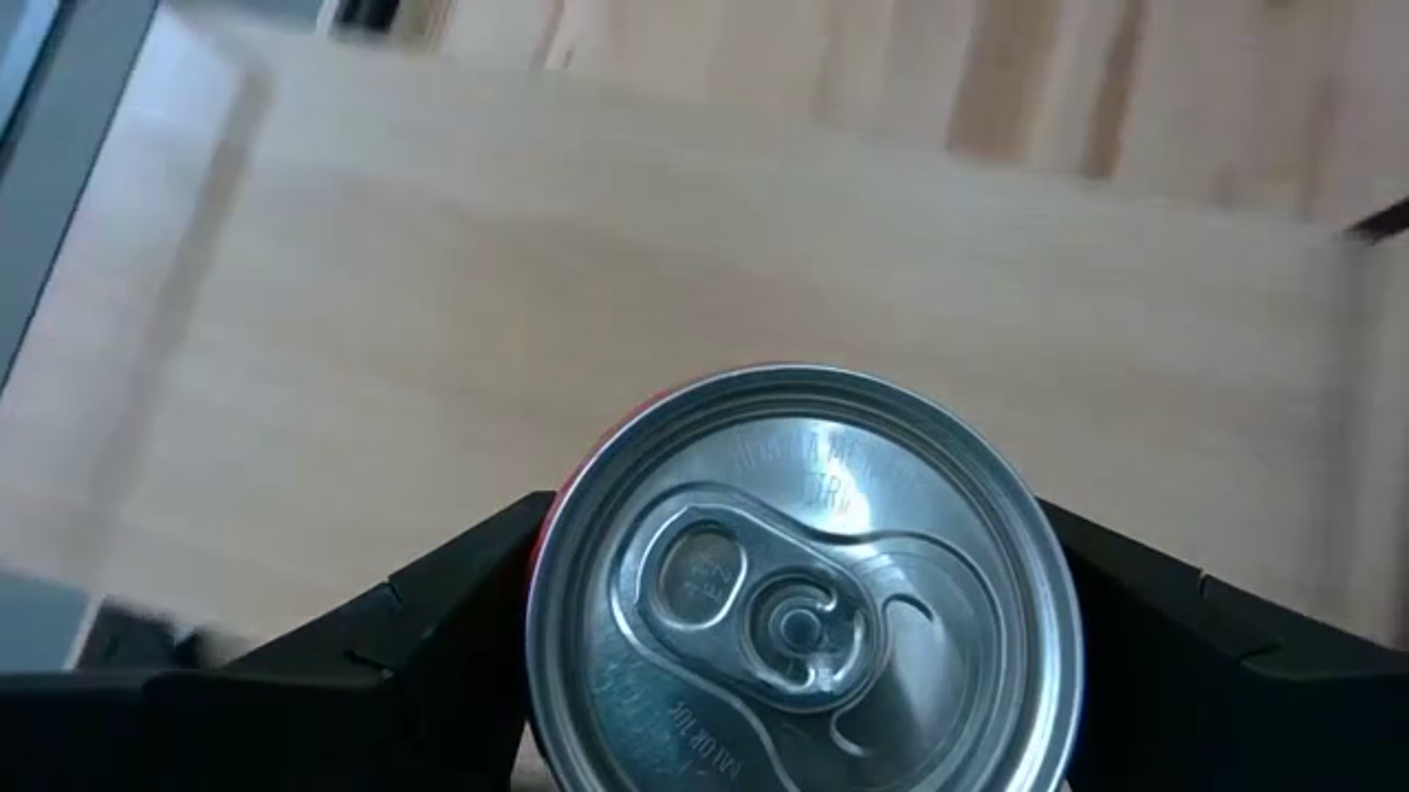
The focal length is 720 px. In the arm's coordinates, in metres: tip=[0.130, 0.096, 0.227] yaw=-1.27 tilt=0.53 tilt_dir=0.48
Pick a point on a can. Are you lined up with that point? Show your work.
Can: pixel (804, 577)
Where the gripper would land: (774, 526)
Error right in the image ~ 0.005 m
Error up in the image ~ -0.006 m
Image right, in the arm's axes = (cos(yaw), sin(yaw)) = (cos(-1.27), sin(-1.27)) = (0.296, -0.955)
Image up, in the arm's axes = (-sin(yaw), cos(yaw)) = (0.955, 0.296)
Move = error right * image right + error up * image up = 0.005 * (0.296, -0.955) + (-0.006) * (0.955, 0.296) = (-0.004, -0.007) m
Target = tip + move = (0.130, 0.096) + (-0.004, -0.007) = (0.126, 0.089) m
Distance to move = sqrt((-0.004)**2 + (-0.007)**2) = 0.008 m
Lined up (within 0.02 m)? 0.008 < 0.02, so yes
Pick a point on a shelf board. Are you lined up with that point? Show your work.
Shelf board: pixel (659, 287)
Where the gripper would land: (774, 526)
Error right in the image ~ -0.035 m
Error up in the image ~ 0.073 m
Image right, in the arm's axes = (cos(yaw), sin(yaw)) = (cos(-1.27), sin(-1.27)) = (0.296, -0.955)
Image up, in the arm's axes = (-sin(yaw), cos(yaw)) = (0.955, 0.296)
Move = error right * image right + error up * image up = -0.035 * (0.296, -0.955) + 0.073 * (0.955, 0.296) = (0.059, 0.055) m
Target = tip + move = (0.130, 0.096) + (0.059, 0.055) = (0.189, 0.151) m
Distance to move = sqrt(0.059**2 + 0.055**2) = 0.081 m
Lined up (within 0.02 m)? 0.081 >= 0.02, so no
